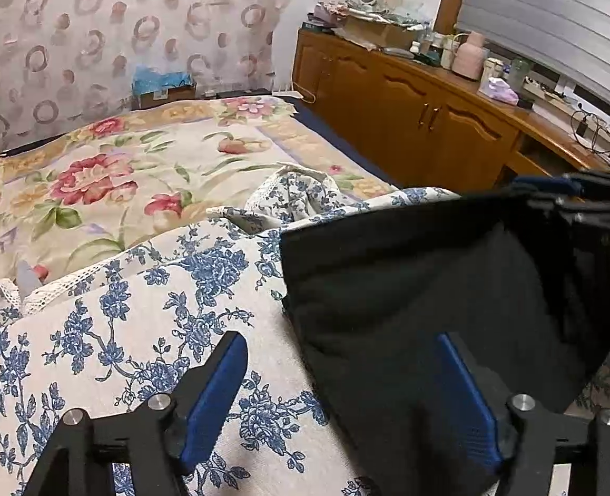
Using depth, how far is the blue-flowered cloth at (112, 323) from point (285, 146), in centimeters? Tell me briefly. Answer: Just about 83.3 cm.
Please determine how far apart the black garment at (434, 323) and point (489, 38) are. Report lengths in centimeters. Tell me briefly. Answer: About 166.8 cm, straight-line.
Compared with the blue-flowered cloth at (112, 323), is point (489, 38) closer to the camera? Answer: No
